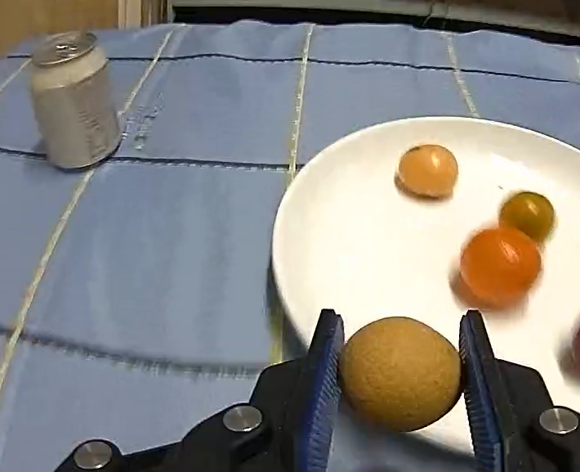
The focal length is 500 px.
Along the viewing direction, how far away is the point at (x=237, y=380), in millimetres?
About 250 mm
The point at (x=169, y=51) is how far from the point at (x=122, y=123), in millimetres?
About 132 mm
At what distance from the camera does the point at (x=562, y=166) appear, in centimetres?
About 32.9 cm
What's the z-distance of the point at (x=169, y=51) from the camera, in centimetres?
About 50.2 cm
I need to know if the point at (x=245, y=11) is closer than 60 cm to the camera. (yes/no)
No
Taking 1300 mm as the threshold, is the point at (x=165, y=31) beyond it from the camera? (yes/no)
No
